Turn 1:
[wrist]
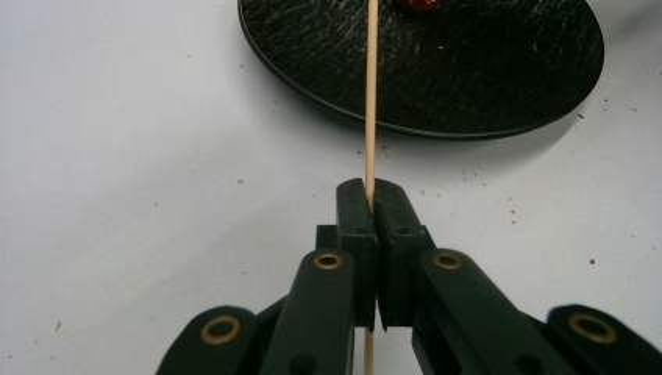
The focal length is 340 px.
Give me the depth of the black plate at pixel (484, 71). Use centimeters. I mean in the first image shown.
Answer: ~18.6 cm
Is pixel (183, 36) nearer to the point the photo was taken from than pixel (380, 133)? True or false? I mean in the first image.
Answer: False
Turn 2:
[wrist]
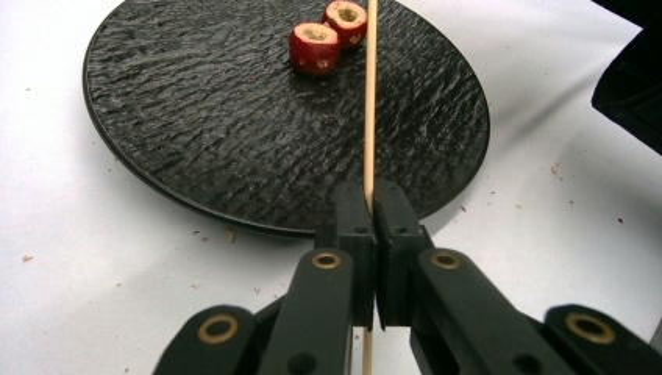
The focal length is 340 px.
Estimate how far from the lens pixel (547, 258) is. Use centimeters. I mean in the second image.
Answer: ~16.6 cm
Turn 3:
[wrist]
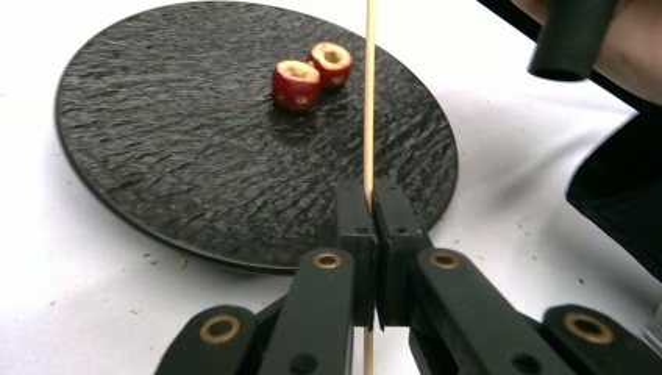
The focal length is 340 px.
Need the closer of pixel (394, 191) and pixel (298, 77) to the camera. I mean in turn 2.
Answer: Pixel (394, 191)
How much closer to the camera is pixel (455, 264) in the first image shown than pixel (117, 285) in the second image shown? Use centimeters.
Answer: 5.3 cm
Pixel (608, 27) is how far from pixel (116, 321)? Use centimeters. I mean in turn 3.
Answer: ~21.6 cm
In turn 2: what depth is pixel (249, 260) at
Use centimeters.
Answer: ~13.8 cm
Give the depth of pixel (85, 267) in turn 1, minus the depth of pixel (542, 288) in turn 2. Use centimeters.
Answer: -2.5 cm
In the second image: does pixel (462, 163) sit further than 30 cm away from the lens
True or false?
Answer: False
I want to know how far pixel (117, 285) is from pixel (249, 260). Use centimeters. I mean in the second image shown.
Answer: ~4.8 cm
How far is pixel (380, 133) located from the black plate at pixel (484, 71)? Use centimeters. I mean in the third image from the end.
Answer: ~7.2 cm
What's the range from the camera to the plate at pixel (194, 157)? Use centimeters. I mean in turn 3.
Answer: ~15.8 cm
